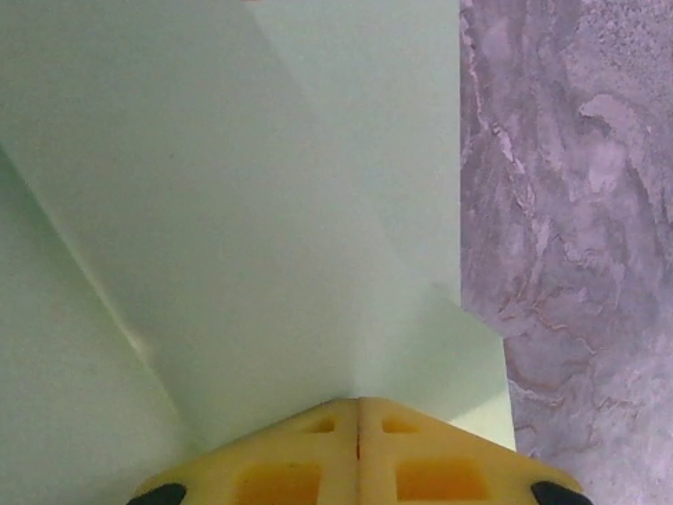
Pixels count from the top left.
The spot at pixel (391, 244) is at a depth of 9 cm.
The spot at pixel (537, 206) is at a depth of 13 cm.
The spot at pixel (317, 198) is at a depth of 8 cm.
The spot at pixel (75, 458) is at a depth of 6 cm.
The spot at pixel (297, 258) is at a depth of 8 cm.
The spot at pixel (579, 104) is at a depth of 13 cm.
